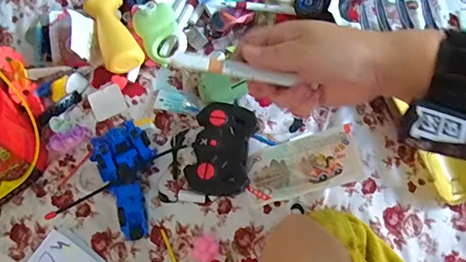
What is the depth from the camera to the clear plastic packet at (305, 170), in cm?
48.2
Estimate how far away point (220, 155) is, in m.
0.492
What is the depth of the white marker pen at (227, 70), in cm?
36.7
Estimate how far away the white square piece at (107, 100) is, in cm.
56.1
